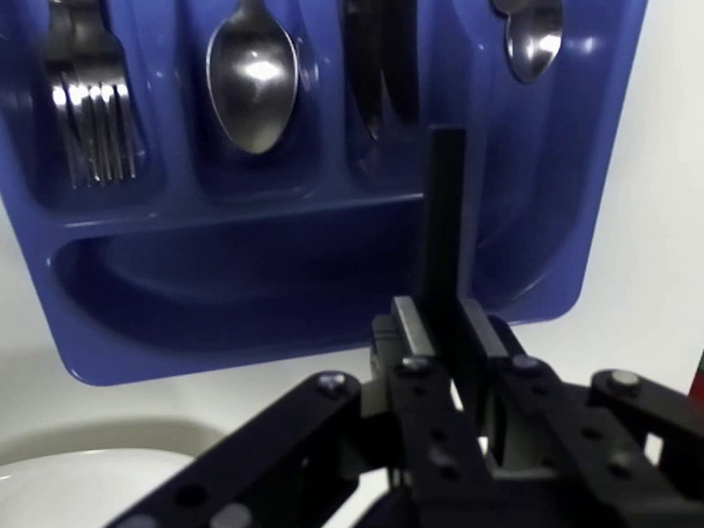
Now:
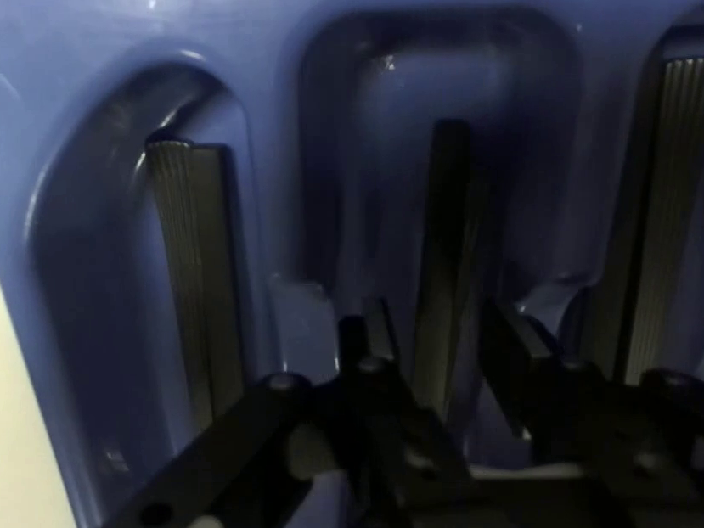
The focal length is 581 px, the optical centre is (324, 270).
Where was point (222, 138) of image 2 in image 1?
out of view
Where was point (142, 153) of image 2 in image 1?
out of view
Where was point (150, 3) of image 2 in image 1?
out of view
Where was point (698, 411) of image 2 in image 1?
on the gripper
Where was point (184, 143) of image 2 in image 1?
out of view
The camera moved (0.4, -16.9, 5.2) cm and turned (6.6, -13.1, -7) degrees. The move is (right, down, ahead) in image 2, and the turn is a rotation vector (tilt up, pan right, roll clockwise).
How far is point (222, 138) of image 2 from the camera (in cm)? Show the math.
Same point in image 1: out of view, so can't triangulate
Estimated depth ~ 17.2 cm
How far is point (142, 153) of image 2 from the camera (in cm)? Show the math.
Same point in image 1: out of view, so can't triangulate
Estimated depth ~ 17.4 cm
